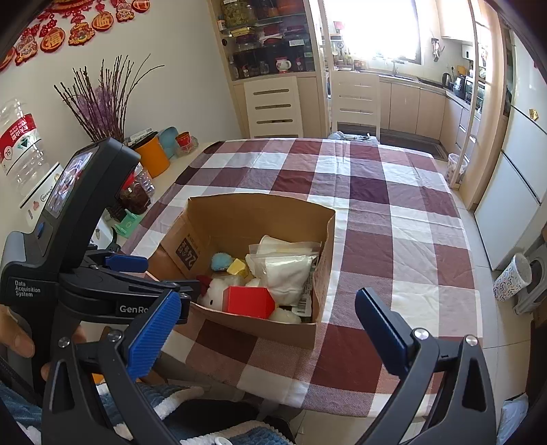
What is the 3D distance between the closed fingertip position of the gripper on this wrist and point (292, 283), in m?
0.147

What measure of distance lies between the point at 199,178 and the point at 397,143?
223.4 centimetres

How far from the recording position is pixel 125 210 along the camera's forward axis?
595 millimetres

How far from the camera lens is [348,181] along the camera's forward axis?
0.543 meters

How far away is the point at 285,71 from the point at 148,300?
4.930 feet

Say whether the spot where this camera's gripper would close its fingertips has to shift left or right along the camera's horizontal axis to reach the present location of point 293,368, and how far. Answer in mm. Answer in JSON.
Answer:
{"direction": "right", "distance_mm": 36}

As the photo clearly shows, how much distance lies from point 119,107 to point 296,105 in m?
1.083

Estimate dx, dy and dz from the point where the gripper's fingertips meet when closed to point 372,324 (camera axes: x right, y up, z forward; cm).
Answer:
(5.4, -1.5, -3.5)

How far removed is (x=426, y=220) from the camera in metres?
0.400

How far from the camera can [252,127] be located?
1.428m

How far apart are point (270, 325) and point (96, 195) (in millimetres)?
204

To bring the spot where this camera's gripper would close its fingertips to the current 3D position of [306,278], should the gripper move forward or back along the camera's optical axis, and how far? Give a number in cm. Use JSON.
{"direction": "forward", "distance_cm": 14.0}

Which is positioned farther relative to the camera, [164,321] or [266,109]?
[266,109]

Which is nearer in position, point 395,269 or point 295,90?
point 395,269

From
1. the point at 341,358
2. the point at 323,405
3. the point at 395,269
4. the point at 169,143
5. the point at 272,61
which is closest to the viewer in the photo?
the point at 323,405

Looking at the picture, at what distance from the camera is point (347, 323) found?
304 millimetres

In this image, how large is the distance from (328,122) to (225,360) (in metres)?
1.550

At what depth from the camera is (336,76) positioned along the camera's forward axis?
3.781 feet

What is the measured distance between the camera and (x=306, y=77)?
111.4 centimetres

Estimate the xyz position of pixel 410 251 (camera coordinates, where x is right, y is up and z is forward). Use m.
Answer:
(0.291, -0.047, 0.363)

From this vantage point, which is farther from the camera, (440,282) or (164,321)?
(440,282)

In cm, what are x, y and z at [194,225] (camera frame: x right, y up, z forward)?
(-12.4, 0.4, 33.8)

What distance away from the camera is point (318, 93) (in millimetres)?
1176

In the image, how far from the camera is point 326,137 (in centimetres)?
141.1

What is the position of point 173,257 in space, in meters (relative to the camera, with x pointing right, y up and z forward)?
(-0.147, -0.045, 0.299)

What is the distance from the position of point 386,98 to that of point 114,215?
2750mm

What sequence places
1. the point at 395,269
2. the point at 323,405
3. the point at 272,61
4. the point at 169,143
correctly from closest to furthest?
1. the point at 323,405
2. the point at 395,269
3. the point at 169,143
4. the point at 272,61
